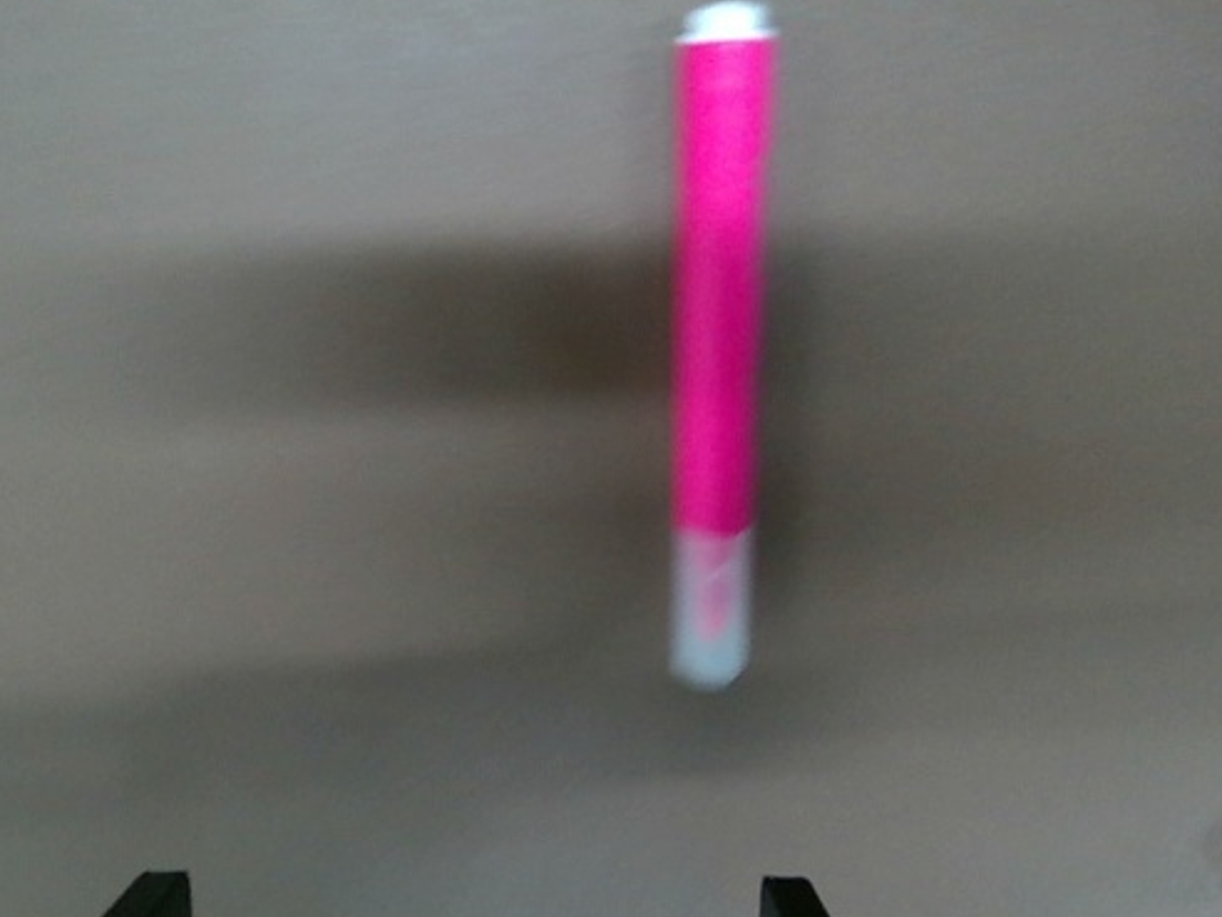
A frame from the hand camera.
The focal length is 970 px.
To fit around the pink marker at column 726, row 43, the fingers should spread 0.6 in.
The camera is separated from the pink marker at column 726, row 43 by 6.4 in.
